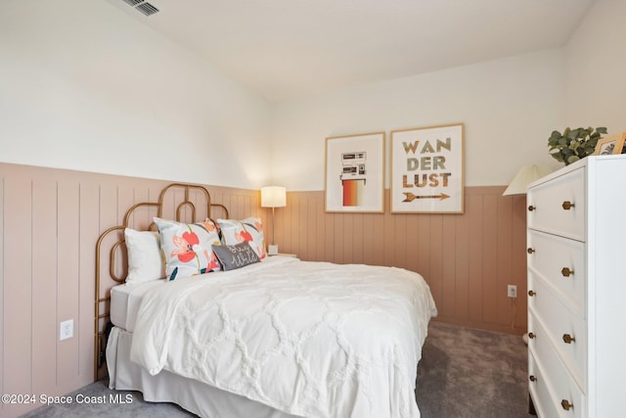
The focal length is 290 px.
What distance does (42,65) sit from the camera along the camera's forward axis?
1728mm

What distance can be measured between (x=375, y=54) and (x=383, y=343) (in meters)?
2.58

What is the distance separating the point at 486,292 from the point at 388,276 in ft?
4.71

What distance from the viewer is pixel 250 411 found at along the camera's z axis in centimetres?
143

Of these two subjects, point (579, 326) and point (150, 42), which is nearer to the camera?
point (579, 326)

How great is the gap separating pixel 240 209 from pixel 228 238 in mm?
906

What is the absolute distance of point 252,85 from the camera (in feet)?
11.4

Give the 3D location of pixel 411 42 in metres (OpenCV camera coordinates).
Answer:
(0.87, -1.47, 2.55)

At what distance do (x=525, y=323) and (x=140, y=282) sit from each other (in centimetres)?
334

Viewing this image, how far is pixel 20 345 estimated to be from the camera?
1.63 meters

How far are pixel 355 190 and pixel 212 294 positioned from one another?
2.20 meters

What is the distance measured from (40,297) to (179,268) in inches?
29.9

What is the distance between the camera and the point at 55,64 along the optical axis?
1785mm

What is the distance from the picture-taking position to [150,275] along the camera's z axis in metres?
2.03

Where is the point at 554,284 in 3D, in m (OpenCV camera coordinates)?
(1.06, 0.33, 1.27)

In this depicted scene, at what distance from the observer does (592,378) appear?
2.97 ft

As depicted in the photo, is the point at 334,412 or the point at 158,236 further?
the point at 158,236

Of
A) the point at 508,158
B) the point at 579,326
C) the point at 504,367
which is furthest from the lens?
the point at 508,158

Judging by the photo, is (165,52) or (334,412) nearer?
(334,412)

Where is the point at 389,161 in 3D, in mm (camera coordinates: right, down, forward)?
(873, -545, 3271)

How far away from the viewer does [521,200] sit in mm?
2756

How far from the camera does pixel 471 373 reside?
204 cm

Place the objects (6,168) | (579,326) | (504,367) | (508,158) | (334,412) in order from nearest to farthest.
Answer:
(579,326), (334,412), (6,168), (504,367), (508,158)
